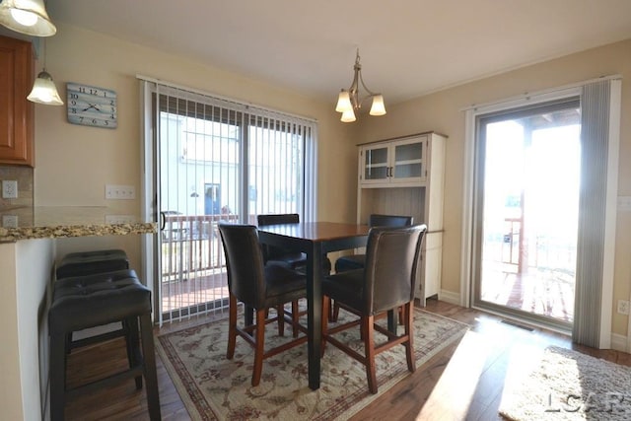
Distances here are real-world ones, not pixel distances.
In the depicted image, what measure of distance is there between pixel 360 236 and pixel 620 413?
1.63m

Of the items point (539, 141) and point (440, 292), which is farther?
point (440, 292)

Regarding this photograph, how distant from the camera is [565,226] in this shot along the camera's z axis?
2559 mm

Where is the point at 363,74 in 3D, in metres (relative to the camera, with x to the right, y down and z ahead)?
(0.50, -1.43, 2.93)

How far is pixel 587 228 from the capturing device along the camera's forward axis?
2.28 m

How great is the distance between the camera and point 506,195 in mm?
2949

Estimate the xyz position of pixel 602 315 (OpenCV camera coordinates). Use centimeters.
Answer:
(227, 83, 221)

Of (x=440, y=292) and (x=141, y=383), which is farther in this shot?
(x=440, y=292)

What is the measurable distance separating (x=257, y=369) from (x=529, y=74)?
339 cm

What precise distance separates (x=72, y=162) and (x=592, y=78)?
4.22 metres

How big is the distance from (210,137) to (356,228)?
1.67 metres

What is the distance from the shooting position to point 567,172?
8.34 ft

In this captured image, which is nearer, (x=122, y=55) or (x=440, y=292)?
(x=122, y=55)

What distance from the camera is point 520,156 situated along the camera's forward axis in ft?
9.39

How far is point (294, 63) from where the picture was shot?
107 inches

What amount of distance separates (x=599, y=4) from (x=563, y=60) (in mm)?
702

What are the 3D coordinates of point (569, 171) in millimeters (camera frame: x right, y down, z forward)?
(2294, -356, 2527)

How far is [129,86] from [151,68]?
0.83 feet

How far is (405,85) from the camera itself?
10.4 ft

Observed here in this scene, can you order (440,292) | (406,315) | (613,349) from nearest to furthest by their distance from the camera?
(406,315)
(613,349)
(440,292)

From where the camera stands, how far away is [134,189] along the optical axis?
2.42 metres

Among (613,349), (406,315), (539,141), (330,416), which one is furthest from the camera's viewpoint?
(539,141)

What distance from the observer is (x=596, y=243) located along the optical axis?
7.33 feet
